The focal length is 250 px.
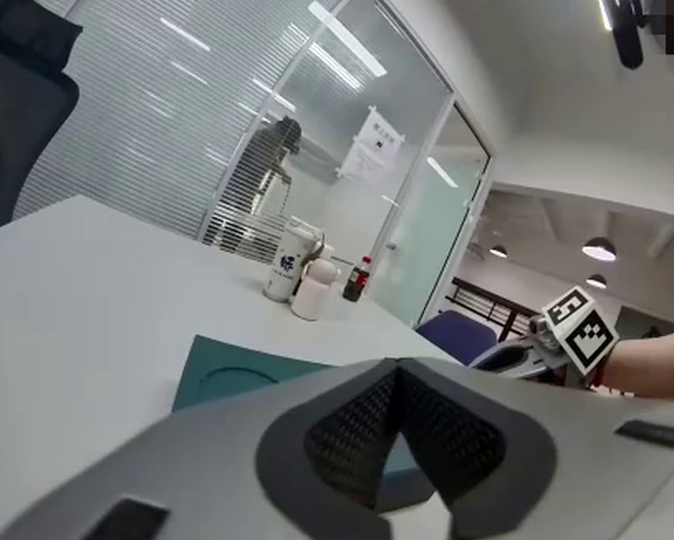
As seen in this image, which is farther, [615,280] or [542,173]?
[615,280]

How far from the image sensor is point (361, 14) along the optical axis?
1.020 meters

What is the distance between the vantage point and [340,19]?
0.993 meters

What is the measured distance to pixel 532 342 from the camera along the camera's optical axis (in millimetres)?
261

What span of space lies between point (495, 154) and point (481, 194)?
48.9 centimetres

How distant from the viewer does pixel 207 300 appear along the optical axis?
44.9 centimetres

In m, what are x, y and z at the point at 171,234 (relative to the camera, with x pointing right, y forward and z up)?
(-0.463, 0.646, 0.086)

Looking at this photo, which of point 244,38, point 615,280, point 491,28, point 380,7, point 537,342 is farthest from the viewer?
point 615,280

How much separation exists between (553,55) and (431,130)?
197.4cm

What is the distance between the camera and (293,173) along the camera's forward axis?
1.269 metres

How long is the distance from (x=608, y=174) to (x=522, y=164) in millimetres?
886

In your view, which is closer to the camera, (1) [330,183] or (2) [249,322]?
(2) [249,322]

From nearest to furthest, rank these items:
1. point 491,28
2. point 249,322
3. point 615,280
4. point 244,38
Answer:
point 249,322
point 244,38
point 491,28
point 615,280

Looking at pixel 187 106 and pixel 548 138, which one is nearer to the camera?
pixel 187 106

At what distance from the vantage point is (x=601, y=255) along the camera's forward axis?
228.7 centimetres

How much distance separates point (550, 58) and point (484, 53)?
3.136 feet

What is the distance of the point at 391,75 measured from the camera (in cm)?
128.4

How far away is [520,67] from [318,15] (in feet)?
8.603

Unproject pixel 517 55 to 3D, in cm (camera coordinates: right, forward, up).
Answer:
(194.7, 169.3, 239.9)

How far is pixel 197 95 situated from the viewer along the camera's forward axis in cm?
90.9

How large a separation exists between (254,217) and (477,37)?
8.223ft

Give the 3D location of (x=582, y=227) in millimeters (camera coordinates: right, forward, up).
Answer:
(4526, 3236, 654)

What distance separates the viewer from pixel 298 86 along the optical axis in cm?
108.6
